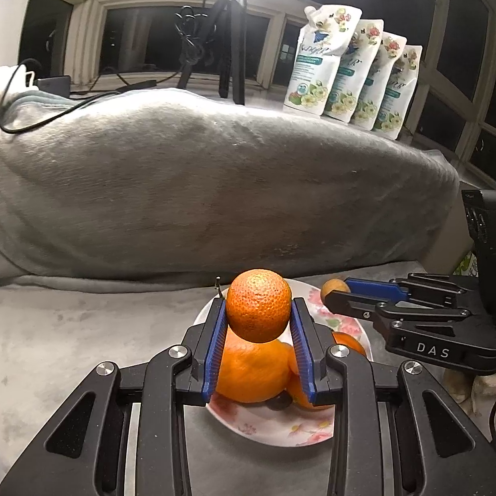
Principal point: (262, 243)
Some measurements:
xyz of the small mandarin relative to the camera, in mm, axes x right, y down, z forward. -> (0, 28, 105)
